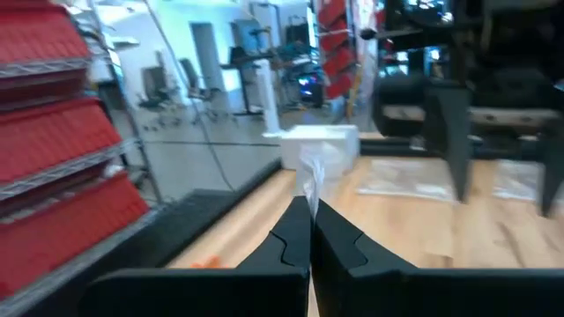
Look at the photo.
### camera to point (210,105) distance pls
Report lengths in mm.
4902 millimeters

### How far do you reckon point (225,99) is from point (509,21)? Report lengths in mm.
4924 millimeters

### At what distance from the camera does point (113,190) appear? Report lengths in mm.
1194 millimeters

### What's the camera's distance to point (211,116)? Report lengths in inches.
198.6 inches

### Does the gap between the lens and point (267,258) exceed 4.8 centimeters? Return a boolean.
True

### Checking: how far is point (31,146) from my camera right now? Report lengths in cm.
92.2 centimeters

